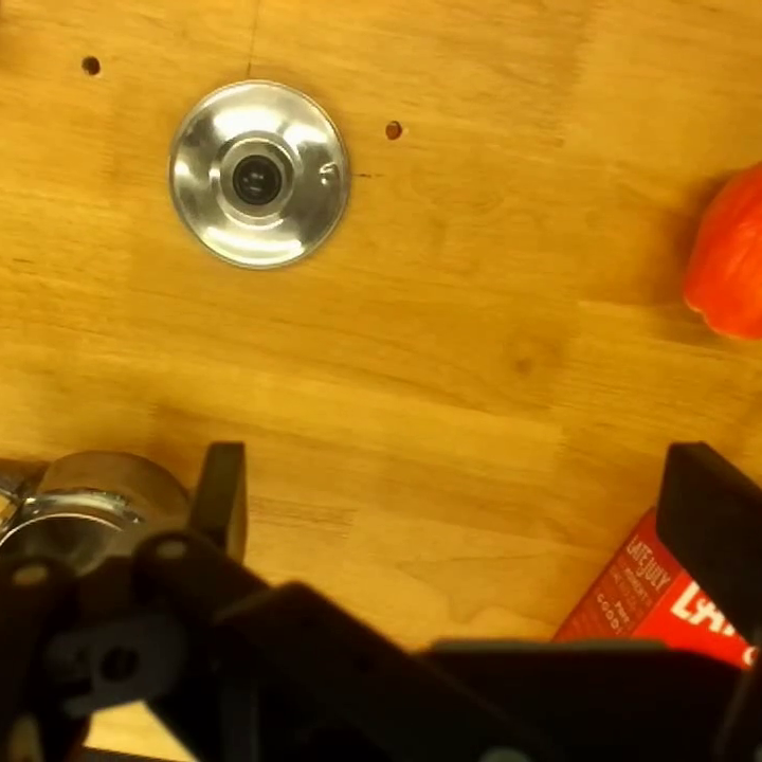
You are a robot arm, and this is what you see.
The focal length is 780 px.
<question>How wide is the whole lid near <258, 232>, for grasping purposes, in inches? Answer in a sentence.</question>
<answer>Width-wise, the whole lid near <258, 232> comes in at 4 inches.</answer>
<question>Can you tell how far the whole lid near <258, 232> is from the camera, in inches? Answer in a sentence.</question>
<answer>The distance from the camera to the whole lid near <258, 232> is 16 inches.</answer>
<question>Camera-to-kettle near <122, 488> range, in inches? Answer in a sentence.</question>
<answer>The depth at the kettle near <122, 488> is 17 inches.</answer>
